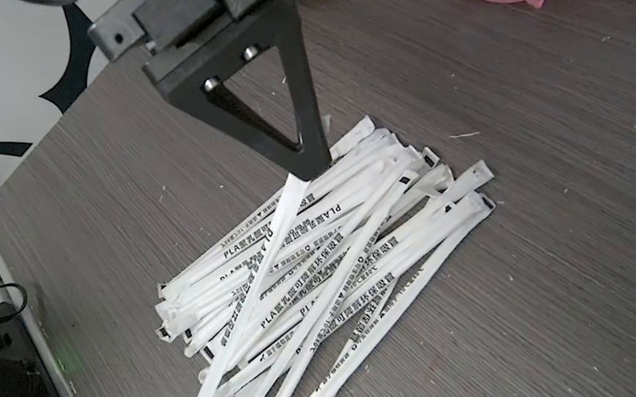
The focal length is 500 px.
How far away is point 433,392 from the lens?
1.088ft

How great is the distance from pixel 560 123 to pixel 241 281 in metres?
0.273

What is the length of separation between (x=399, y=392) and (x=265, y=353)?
0.106m

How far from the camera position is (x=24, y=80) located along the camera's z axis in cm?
61.4

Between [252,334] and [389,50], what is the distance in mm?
265

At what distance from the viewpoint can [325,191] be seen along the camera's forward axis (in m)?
0.417

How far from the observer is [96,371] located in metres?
0.434

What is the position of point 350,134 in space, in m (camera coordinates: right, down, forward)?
(0.026, -0.052, 0.434)

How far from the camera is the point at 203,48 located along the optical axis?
20.2cm

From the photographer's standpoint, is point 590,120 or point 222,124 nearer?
point 222,124

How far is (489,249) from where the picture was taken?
1.170 feet

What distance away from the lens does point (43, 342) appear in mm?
466

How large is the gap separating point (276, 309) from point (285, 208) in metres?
0.075

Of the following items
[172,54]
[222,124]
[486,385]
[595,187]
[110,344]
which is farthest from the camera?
[110,344]

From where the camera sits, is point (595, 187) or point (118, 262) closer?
point (595, 187)

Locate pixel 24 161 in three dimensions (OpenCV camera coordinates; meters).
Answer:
(-0.365, -0.043, 0.597)

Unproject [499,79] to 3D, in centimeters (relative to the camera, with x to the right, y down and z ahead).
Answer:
(14.5, -9.0, 40.9)

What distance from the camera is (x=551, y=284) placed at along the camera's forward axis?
1.093ft

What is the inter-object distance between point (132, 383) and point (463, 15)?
0.416m

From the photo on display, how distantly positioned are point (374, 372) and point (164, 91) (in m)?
0.237

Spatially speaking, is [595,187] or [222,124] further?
[595,187]

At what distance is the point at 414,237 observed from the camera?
0.371 meters

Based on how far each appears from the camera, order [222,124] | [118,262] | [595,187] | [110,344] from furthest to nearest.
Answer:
[118,262] → [110,344] → [595,187] → [222,124]
